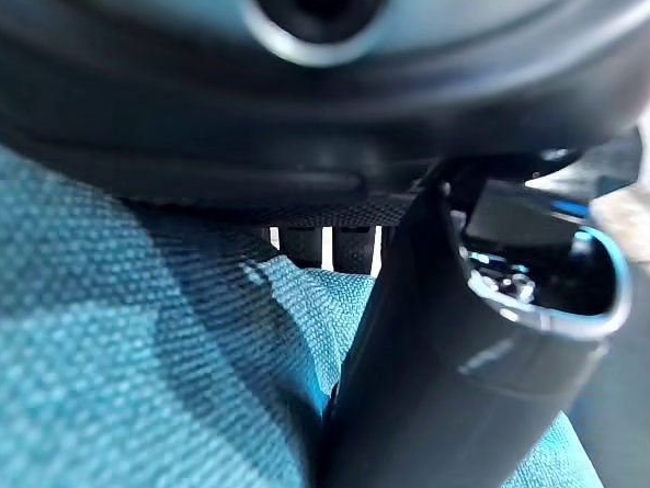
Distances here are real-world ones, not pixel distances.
(1) How far is point (33, 340) away from point (154, 44)? Reply in plain English.
Solution: My estimate is 4.3 cm.
(2) Not the pixel distance, the real one: how far is point (380, 111) from point (595, 149)? Reply in plain English.
Solution: Looks like 4.2 cm.
(3) does the camera sit more than 6.5 cm from point (89, 400)
Solution: no
(4) Under 2 cm from the camera, point (595, 149)?
Solution: no
(5) Tell me the distance between the camera and point (154, 44). Reply in plain English.
Solution: Depth: 4.6 cm.
